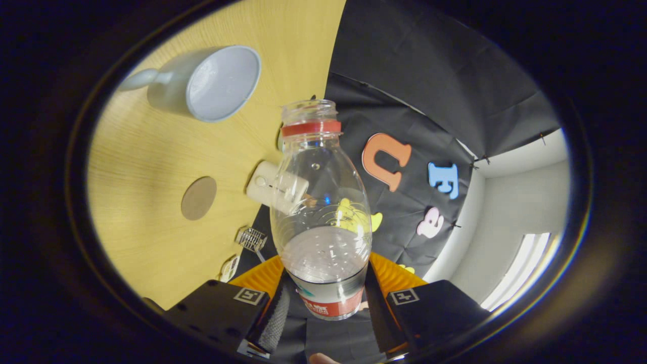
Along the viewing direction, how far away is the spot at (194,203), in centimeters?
around 27.7 cm
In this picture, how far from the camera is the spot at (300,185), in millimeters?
around 82 mm
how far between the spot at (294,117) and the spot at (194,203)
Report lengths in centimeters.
around 35.1 cm
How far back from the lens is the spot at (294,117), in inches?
around 3.1 in
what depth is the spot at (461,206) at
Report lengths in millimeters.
around 1068 mm
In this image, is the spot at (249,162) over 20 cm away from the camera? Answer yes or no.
yes
